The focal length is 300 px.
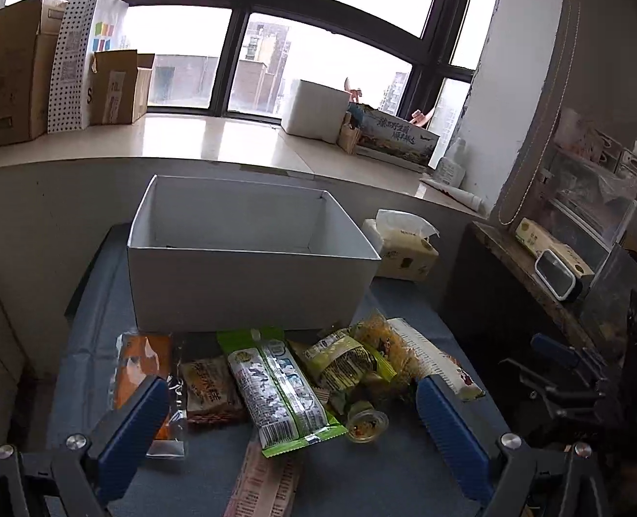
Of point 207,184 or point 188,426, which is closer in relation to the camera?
point 188,426

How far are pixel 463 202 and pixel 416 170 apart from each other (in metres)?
0.24

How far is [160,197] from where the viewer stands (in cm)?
41.5

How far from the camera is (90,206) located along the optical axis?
42.8cm

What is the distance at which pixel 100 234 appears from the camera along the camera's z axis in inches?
18.26

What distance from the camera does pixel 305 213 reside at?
0.52 meters

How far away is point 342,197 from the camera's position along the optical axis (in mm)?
601

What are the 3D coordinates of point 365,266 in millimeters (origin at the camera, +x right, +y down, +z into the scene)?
(57, 9, 357)

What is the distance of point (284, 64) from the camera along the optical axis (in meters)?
0.90

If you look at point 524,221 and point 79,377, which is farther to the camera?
point 524,221

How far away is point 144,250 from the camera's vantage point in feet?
0.82

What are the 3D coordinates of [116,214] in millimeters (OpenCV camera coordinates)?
(-369, -91, 460)

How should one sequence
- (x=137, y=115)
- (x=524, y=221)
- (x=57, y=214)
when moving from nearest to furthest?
(x=57, y=214) → (x=137, y=115) → (x=524, y=221)

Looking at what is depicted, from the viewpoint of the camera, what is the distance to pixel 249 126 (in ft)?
2.74

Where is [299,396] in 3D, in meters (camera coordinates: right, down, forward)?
(-0.016, 0.125, 0.252)

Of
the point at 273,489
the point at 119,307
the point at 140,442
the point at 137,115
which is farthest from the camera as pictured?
the point at 137,115

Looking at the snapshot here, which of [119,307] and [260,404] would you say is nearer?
[260,404]

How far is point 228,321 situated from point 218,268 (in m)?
0.08

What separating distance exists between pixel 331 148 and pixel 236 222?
0.47 metres

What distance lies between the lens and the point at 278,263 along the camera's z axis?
1.020ft

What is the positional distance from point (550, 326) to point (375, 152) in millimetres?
1032

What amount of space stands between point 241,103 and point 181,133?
41.1 cm

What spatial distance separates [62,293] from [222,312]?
49.4cm
